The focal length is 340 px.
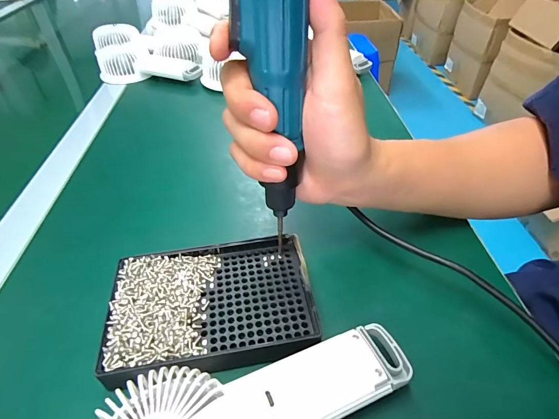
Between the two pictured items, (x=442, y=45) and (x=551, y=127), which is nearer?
(x=551, y=127)

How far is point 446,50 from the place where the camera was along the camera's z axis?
219.7 cm

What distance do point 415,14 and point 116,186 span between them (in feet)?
8.487

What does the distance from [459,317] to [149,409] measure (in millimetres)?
207

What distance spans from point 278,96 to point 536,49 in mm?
1801

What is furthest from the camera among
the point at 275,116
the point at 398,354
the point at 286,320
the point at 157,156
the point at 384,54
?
the point at 384,54

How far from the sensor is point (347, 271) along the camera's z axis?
0.271 meters

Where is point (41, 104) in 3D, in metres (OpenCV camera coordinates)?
(-1.090, -0.483, 1.547)

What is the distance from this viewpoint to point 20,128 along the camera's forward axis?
149.9 centimetres

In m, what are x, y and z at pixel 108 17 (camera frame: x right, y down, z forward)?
(-1.031, -1.165, 2.039)

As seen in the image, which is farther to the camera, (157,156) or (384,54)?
(384,54)

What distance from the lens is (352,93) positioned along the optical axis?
187 mm

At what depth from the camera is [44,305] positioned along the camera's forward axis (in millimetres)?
268

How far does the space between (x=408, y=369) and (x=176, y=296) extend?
0.515 ft

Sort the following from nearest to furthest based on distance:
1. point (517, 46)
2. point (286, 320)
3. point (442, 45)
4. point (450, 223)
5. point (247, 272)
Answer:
point (286, 320) < point (247, 272) < point (450, 223) < point (517, 46) < point (442, 45)

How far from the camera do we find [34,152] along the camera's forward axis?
1581 millimetres

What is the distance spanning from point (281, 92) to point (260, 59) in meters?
0.020

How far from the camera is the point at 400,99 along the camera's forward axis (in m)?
2.106

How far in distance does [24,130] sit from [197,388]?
1.798 metres

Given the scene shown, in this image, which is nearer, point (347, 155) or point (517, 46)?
point (347, 155)

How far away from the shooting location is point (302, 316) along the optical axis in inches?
9.09

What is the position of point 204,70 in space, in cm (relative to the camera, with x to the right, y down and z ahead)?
(-11.6, -21.6, 52.2)

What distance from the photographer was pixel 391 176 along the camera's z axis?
0.229 m
